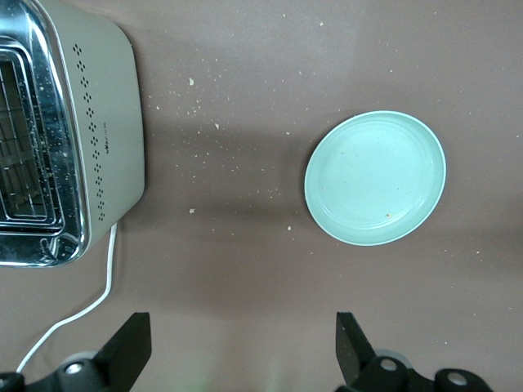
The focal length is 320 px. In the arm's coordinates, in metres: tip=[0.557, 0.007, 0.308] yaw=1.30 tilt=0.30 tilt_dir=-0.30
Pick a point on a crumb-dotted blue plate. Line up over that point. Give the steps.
Crumb-dotted blue plate: at (377, 171)
Spot straight below the gripper: (258, 159)
Gap right in the image ≈ 0.172 m
Gap up in the image ≈ -0.021 m
Image right, in the arm's axes = (cos(yaw), sin(yaw)) = (cos(1.30), sin(1.30)) = (0.267, 0.964)
Image up, in the arm's axes = (-sin(yaw), cos(yaw)) = (-0.964, 0.267)
Move = gap right × image right + gap up × image up = 0.172 × (0.267, 0.964) + (-0.021) × (-0.964, 0.267) = (0.066, 0.160) m
New position = tip + move = (0.557, 0.007) + (0.066, 0.160) = (0.623, 0.167) m
Distance to move = √(0.066² + 0.160²) = 0.173 m
Already lined up (within 0.02 m)? 0.173 ≥ 0.02, so no
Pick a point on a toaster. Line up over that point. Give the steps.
Toaster: at (71, 128)
Spot straight below the gripper: (258, 159)
Gap right in the image ≈ -0.153 m
Gap up in the image ≈ 0.077 m
Image right, in the arm's axes = (cos(yaw), sin(yaw)) = (cos(1.30), sin(1.30)) = (0.267, 0.964)
Image up, in the arm's axes = (-sin(yaw), cos(yaw)) = (-0.964, 0.267)
Move = gap right × image right + gap up × image up = -0.153 × (0.267, 0.964) + 0.077 × (-0.964, 0.267) = (-0.115, -0.127) m
New position = tip + move = (0.557, 0.007) + (-0.115, -0.127) = (0.442, -0.120) m
Distance to move = √((-0.115)² + (-0.127)²) = 0.171 m
Already lined up (within 0.02 m)? 0.171 ≥ 0.02, so no
